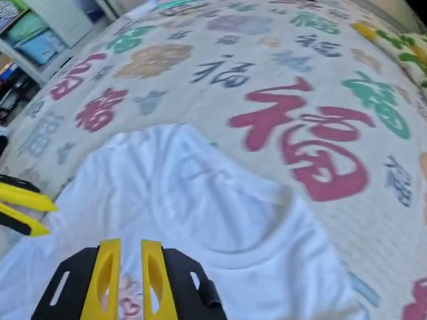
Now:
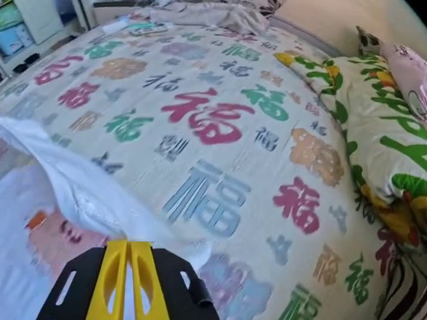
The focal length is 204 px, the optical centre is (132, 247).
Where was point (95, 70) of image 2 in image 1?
[122, 67]
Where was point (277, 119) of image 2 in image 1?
[401, 137]
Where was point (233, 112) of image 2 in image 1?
[347, 125]
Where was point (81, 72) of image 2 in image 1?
[104, 74]
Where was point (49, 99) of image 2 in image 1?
[66, 119]
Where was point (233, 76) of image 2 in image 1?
[322, 57]
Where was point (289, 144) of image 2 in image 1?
[421, 187]
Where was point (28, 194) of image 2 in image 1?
[39, 275]
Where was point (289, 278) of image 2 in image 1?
out of view
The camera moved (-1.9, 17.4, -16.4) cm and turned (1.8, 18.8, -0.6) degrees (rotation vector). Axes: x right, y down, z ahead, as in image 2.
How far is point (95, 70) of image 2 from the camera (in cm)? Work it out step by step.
In image 1: (122, 67)
Lens distortion: too large to triangulate
Depth: about 53.1 cm
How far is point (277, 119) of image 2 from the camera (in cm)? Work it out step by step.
In image 1: (401, 137)
Lens distortion: too large to triangulate
Depth: about 39.0 cm
